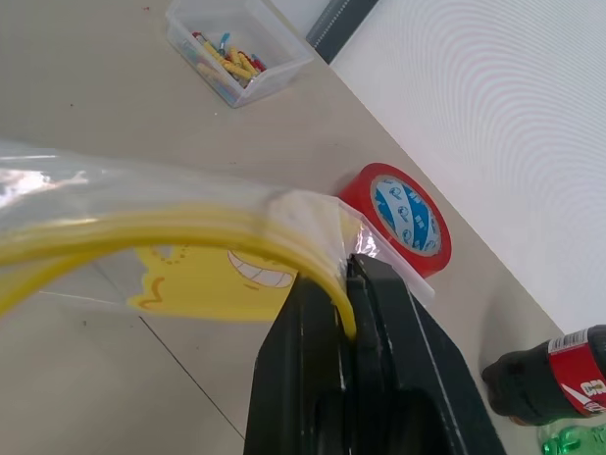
Could you figure out which of the spot at (498, 77) and the spot at (402, 206) is farther away?
Answer:
the spot at (498, 77)
How much distance lies between the spot at (381, 51) and the spot at (228, 30), point to point? (in cm) A rough figure will do.
Answer:
37 centimetres
How far does the camera sit from the spot at (381, 51)? (in cm) A rough figure will do.
Answer:
66 centimetres
Can you tell how far the spot at (517, 193) is from the camera? (in cm) A rough figure will do.
Answer:
61 centimetres
Depth reading at the spot at (488, 342)? (in cm) A rough figure will do.
Answer:
38 centimetres
